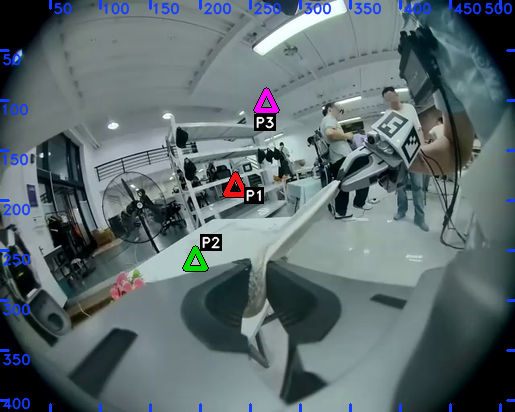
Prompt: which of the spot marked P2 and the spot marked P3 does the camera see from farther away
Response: spot marked P3

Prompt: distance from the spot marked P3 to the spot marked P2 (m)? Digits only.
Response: 3.73

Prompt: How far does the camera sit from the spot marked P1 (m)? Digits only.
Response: 3.39

